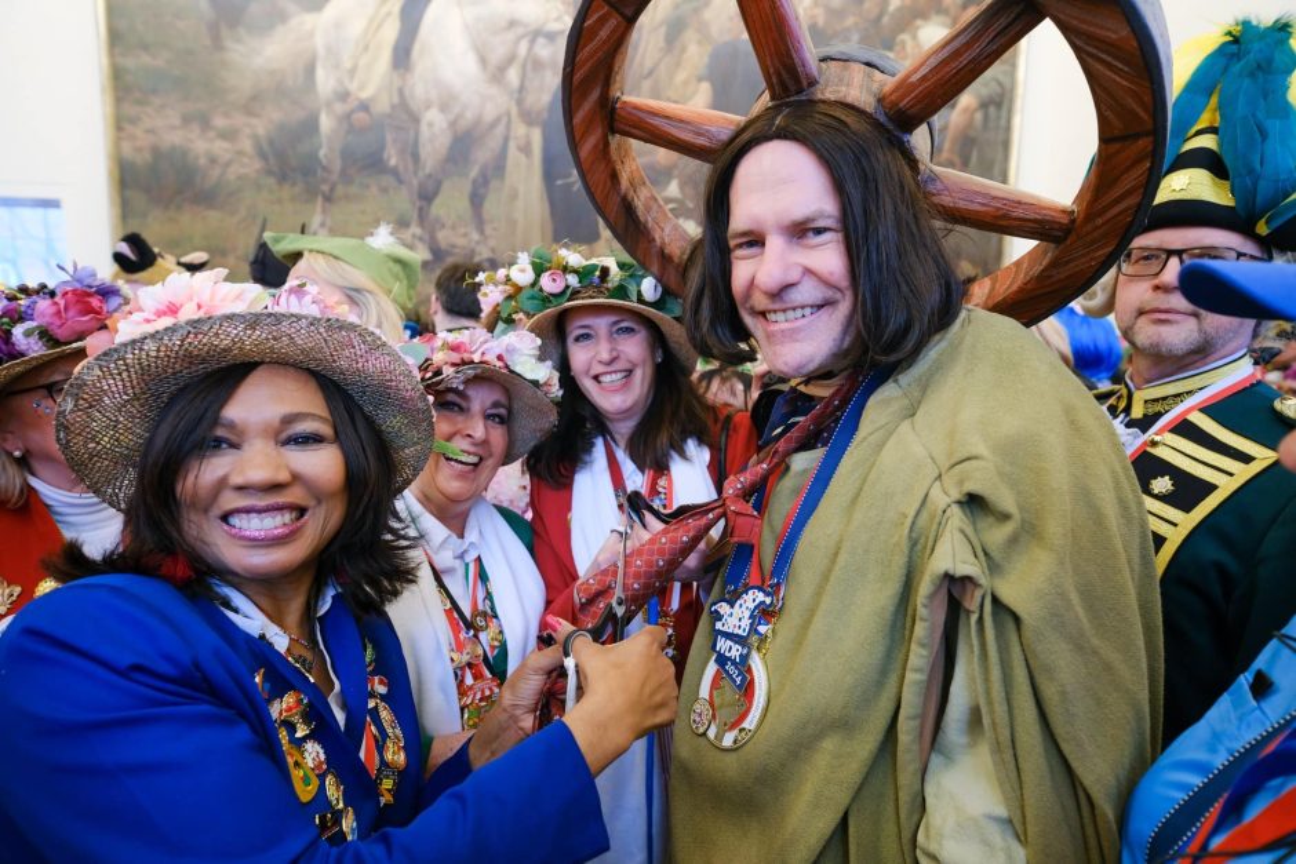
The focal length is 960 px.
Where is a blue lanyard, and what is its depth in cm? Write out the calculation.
Location: (807, 496)
Edges: (735, 593), (889, 367)
Size in the image = √((889 − 735)² + (593 − 367)²) = 273 px
Real size ≈ 22.4 cm
Depth = focal length × real size ÷ size in the image = 960 × 22.4 ÷ 273 = 78.8 cm
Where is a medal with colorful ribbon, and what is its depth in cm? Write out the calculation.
Location: (761, 597)
Edges: (706, 737), (874, 371)
Size in the image = √((874 − 706)² + (737 − 371)²) = 403 px
Real size ≈ 33.1 cm
Depth = focal length × real size ÷ size in the image = 960 × 33.1 ÷ 403 = 78.8 cm
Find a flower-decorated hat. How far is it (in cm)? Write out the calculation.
Location: (219, 342)
Edges: (68, 386), (399, 356)
Size in the image = √((399 − 68)² + (386 − 356)²) = 332 px
Real size ≈ 25.6 cm
Depth = focal length × real size ÷ size in the image = 960 × 25.6 ÷ 332 = 74.0 cm
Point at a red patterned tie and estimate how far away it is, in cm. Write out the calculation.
Location: (702, 521)
Edges: (578, 626), (862, 375)
Size in the image = √((862 − 578)² + (626 − 375)²) = 379 px
Real size ≈ 35.9 cm
Depth = focal length × real size ÷ size in the image = 960 × 35.9 ÷ 379 = 90.9 cm
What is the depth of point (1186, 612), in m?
0.895
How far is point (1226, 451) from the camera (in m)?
0.954
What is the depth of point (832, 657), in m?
0.700
